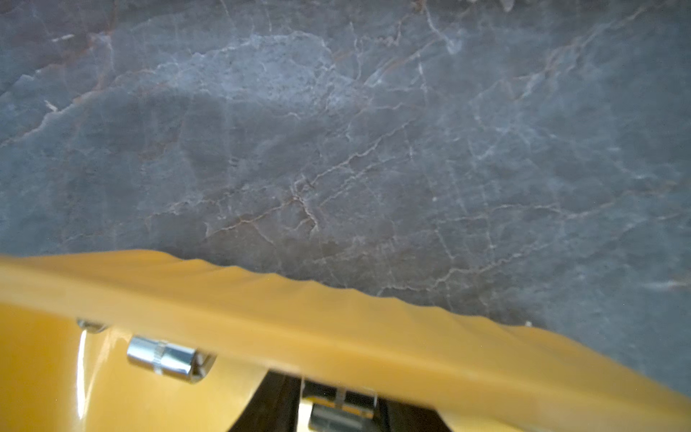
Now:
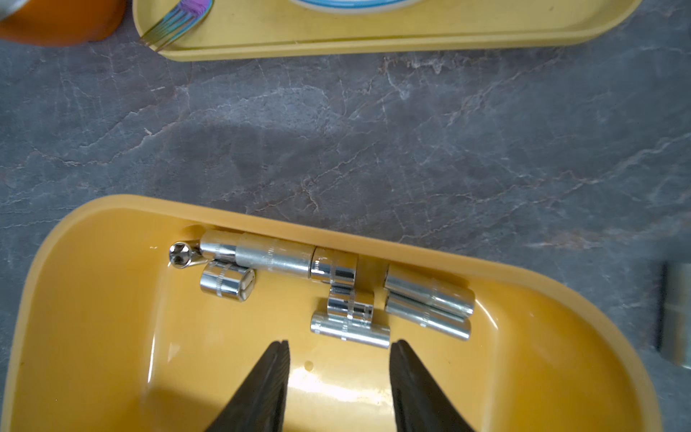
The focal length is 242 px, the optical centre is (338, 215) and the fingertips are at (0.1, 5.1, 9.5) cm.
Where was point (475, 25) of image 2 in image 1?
out of view
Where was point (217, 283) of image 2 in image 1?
[156, 354]
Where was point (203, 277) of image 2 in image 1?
[134, 342]
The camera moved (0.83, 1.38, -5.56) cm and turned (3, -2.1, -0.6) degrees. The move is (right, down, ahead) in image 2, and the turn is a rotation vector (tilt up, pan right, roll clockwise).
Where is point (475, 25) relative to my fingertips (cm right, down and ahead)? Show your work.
Match in image 1: out of view, so can't triangulate
Depth: about 14.4 cm
Right of the camera: about 8.2 cm
Down from the camera: about -10.6 cm
Offset = (right, down, depth) - fingertips = (8.2, -10.6, 14.4) - (0.1, 5.1, 9.5) = (8.1, -15.7, 4.9) cm
Would the fingertips close on that exact spot? no
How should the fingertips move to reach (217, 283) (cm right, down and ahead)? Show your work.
Match in image 1: (156, 354)
Lens distortion: small
Corrected for the turn = (156, 354) rotated by (-3, 2.1, 0.6) degrees = (163, 365)
Shift in y = 365 - 283 = 82 px
Pixels from centre = 365 - 215 = 150 px
Depth = (focal length * move down - pixels from centre * move ahead) / shift = (242 * 1.38 - 150 * (-5.56)) / 82 = (333.96 - (-834)) / 82 = 1167.96 / 82 = 14.2 cm
Right of the camera: about -7.1 cm
Down from the camera: about 3.8 cm
Offset = (right, down, depth) - fingertips = (-7.1, 3.8, 14.2) - (0.1, 5.1, 9.5) = (-7.2, -1.3, 4.7) cm
Would the fingertips close on that exact spot? no
